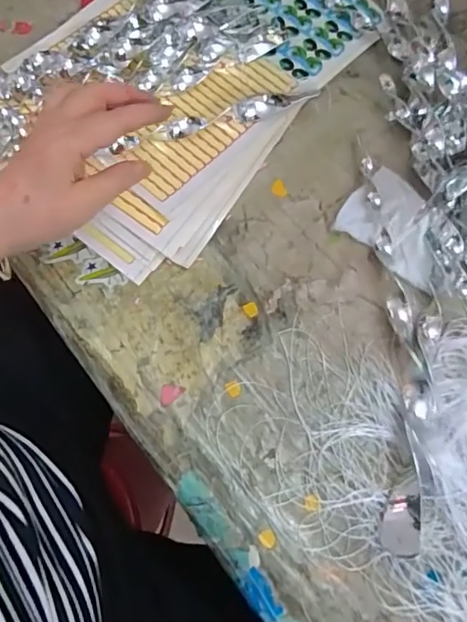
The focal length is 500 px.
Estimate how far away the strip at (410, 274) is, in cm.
39.1
